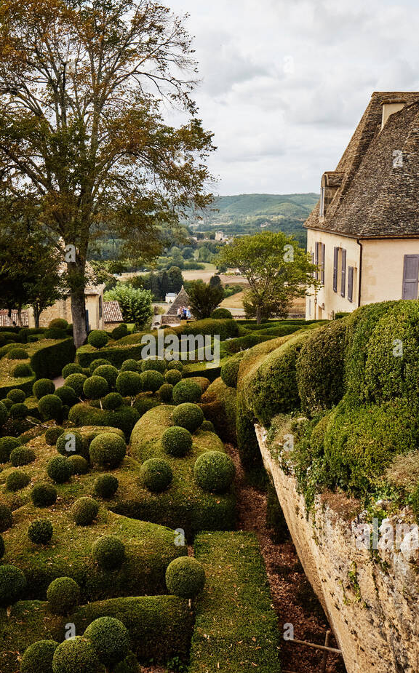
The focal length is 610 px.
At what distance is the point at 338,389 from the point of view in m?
11.2

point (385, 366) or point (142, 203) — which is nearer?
point (385, 366)

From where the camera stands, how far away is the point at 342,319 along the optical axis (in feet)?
37.3

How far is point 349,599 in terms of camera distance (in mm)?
8365

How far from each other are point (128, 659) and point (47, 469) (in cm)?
589

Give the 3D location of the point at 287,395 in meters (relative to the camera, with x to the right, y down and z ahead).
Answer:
(1.64, 1.25, 12.90)

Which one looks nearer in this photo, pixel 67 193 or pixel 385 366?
pixel 385 366

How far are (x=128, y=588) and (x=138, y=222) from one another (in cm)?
1815

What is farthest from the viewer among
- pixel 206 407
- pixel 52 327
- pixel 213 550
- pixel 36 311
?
pixel 36 311

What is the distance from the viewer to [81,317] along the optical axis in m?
28.8

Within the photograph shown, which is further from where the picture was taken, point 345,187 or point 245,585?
point 345,187

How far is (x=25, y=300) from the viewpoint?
125ft

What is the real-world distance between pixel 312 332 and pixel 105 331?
16.8m

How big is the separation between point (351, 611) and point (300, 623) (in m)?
3.53

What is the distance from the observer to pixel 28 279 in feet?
118

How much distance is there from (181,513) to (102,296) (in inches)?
1666

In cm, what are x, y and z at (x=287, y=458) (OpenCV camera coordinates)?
(144, 225, 1129)

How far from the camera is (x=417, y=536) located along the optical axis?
6929mm

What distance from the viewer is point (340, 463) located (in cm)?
909

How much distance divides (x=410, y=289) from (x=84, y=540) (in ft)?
64.7

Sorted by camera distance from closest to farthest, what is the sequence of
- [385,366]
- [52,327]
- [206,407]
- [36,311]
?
[385,366], [206,407], [52,327], [36,311]

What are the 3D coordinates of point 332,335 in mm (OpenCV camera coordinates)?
(2230, 0, 11277)

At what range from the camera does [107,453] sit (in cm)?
1492
